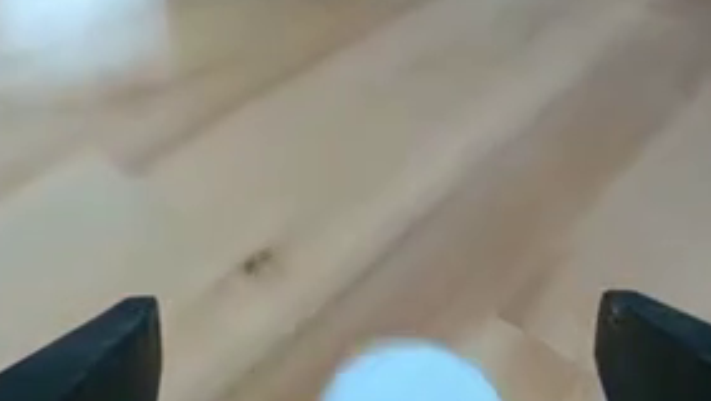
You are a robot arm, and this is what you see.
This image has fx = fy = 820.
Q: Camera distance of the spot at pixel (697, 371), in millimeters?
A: 86 mm.
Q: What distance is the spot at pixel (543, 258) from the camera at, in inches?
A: 9.3 in.
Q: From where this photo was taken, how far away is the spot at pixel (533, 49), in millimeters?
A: 326 mm.
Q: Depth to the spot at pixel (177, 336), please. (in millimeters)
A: 203 mm.
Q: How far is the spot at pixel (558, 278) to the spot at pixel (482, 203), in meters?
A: 0.035 m.
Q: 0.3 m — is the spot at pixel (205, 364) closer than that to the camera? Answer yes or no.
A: Yes.
